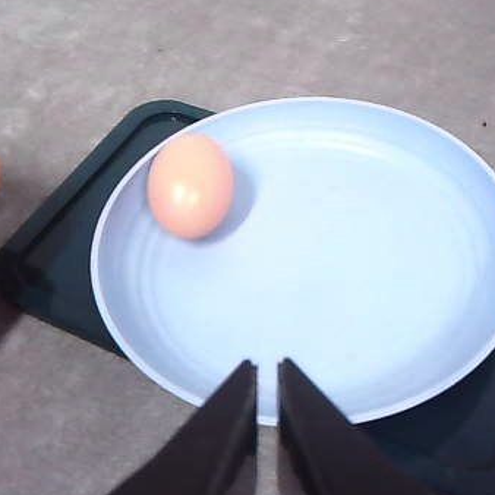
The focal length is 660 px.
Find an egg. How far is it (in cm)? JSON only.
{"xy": [191, 170], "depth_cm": 31.7}
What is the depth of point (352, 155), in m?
0.363
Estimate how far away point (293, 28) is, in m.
0.474
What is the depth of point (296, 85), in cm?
43.1
